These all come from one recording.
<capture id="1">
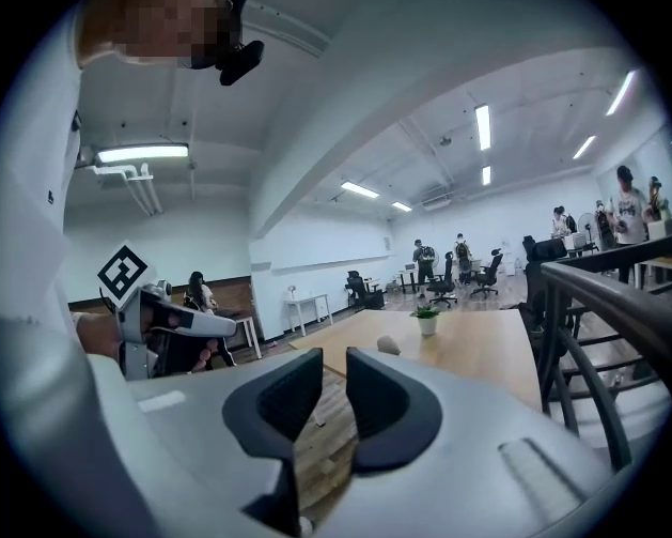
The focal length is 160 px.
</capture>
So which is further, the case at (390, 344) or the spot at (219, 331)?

The case at (390, 344)

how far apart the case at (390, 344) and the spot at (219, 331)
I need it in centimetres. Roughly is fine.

68cm

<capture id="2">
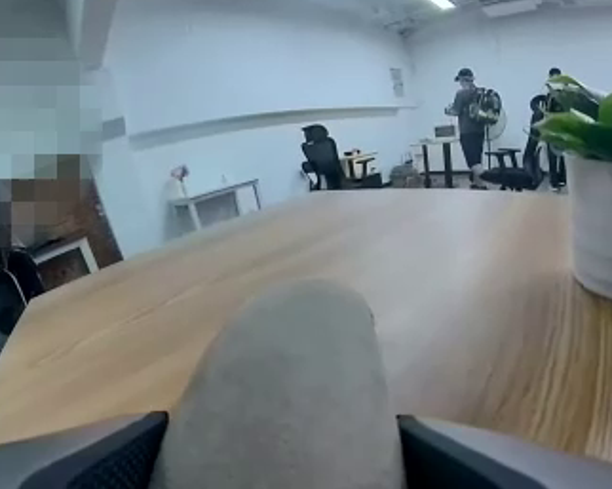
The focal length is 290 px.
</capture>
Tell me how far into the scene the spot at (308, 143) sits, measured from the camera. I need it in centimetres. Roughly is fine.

282cm

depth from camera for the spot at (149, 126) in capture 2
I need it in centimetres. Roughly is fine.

250cm

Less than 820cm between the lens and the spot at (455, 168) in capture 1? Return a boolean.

True

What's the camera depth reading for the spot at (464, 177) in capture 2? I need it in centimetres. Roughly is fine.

467cm

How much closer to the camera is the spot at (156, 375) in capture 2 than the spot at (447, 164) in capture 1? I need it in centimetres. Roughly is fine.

324cm

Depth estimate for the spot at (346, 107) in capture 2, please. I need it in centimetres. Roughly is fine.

419cm

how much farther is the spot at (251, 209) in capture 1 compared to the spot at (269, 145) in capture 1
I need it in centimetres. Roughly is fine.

91cm

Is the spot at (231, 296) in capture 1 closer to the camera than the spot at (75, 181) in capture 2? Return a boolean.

False

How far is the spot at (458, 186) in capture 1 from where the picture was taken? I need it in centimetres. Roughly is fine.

422cm

